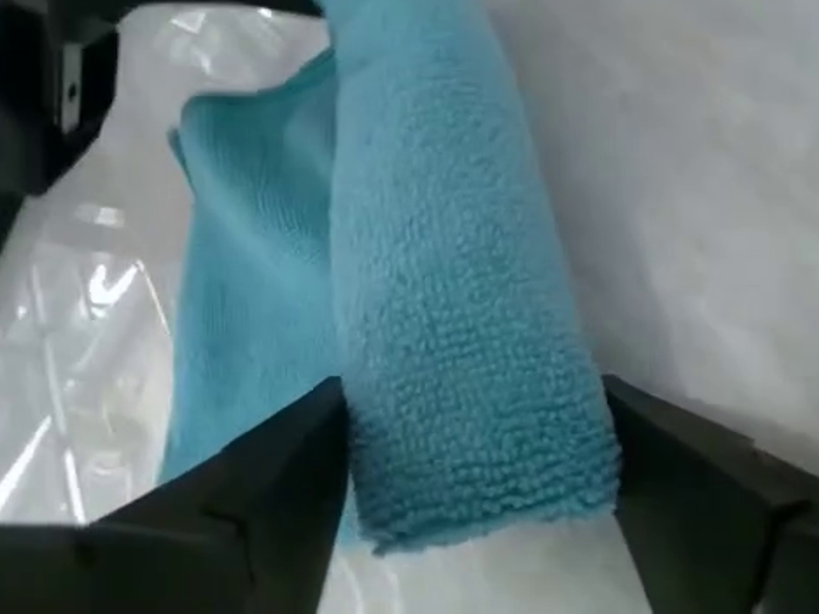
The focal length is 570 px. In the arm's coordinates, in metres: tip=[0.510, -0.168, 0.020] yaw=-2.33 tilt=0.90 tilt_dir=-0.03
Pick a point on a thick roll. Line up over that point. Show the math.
Thick roll: at (461, 300)
Going straight down, the gripper lands at: (482, 402)
Offset right in the image ~ 0.010 m, ignoring height (the point only appears left of the landing spot because of the viewpoint)
Offset up in the image ~ 0.015 m
Image right, in the arm's axes = (cos(yaw), sin(yaw)) = (cos(-2.33), sin(-2.33)) = (-0.688, -0.725)
Image up, in the arm's axes = (-sin(yaw), cos(yaw)) = (0.725, -0.688)
Move = offset right * image right + offset up * image up = 0.010 * (-0.688, -0.725) + 0.015 * (0.725, -0.688) = (0.004, -0.018) m
New position = tip + move = (0.510, -0.168) + (0.004, -0.018) = (0.514, -0.186) m
Length of the move = sqrt(0.004**2 + (-0.018)**2) = 0.018 m
Lined up before the move (within 0.02 m)? 0.018 < 0.02, so yes
